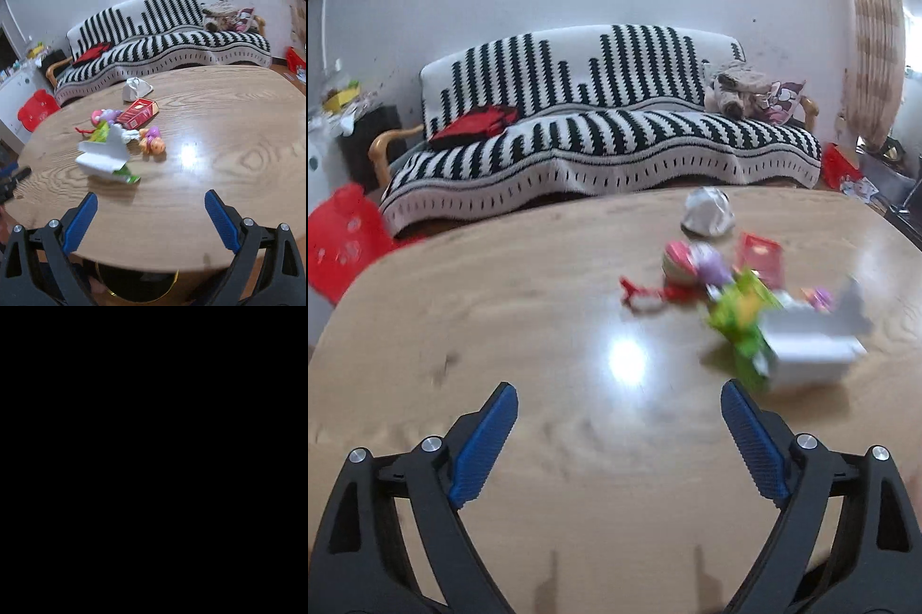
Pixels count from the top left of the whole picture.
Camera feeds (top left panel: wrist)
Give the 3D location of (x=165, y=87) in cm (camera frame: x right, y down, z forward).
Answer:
(3.6, -18.8, 38.6)

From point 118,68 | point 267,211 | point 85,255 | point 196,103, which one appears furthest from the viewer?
point 118,68

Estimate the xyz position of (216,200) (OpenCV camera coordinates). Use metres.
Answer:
(0.046, 0.034, 0.094)

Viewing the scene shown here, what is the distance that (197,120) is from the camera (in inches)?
10.99

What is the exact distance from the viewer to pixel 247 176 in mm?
187

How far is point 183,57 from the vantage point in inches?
27.39

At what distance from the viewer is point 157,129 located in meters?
0.264

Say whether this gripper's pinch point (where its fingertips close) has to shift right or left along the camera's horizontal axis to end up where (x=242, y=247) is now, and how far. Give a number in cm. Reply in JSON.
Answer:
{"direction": "right", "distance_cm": 4.4}

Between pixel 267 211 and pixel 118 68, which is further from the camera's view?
pixel 118 68

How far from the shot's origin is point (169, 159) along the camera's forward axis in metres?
0.246

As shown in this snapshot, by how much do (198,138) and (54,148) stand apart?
1.391ft

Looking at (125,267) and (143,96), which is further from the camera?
(143,96)

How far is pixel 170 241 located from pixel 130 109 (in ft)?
0.925

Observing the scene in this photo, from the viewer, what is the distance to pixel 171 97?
34.8 cm

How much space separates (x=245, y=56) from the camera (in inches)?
23.75

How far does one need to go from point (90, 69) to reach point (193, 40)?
687 mm

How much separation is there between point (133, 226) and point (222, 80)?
16.58 inches

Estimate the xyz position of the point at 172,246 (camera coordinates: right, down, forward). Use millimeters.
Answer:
(26, 126, 164)

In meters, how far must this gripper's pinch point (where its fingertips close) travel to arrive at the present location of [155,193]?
0.092

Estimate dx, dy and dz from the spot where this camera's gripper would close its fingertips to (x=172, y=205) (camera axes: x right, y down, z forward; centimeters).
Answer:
(2.8, 3.8, 7.1)

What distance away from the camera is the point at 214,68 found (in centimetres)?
39.3

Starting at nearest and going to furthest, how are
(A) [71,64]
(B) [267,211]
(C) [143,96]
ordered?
1. (B) [267,211]
2. (C) [143,96]
3. (A) [71,64]

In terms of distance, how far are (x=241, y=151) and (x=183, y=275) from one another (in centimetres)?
21.2

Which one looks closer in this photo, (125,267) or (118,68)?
(125,267)

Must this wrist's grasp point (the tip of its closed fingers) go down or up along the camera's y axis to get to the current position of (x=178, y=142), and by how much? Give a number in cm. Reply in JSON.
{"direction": "up", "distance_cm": 5.6}

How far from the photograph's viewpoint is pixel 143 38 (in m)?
0.932

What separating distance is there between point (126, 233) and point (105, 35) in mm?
1492
